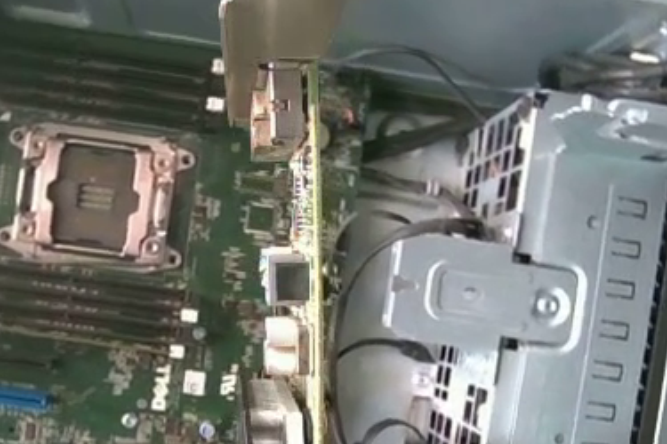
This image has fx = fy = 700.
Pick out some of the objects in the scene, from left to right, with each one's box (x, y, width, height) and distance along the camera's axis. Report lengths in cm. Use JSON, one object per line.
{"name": "black cable", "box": [336, 337, 98, 25], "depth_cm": 40.5}
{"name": "black cable", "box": [361, 114, 119, 48], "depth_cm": 40.5}
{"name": "black cable", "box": [361, 165, 66, 30], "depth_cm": 40.7}

